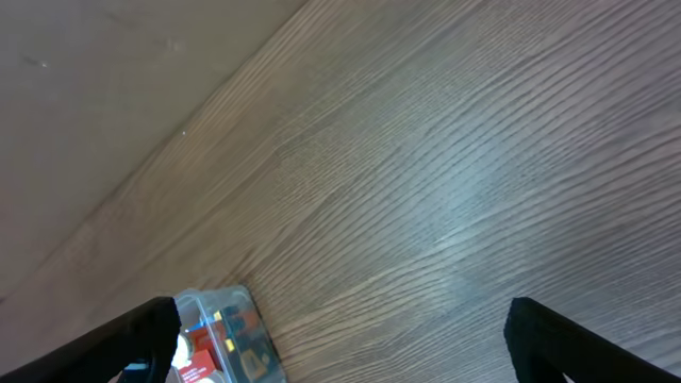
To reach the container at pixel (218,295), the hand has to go left.
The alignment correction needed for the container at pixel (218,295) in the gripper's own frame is 16.1 centimeters left and 24.9 centimeters down.
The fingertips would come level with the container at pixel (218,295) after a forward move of 28.9 centimeters.
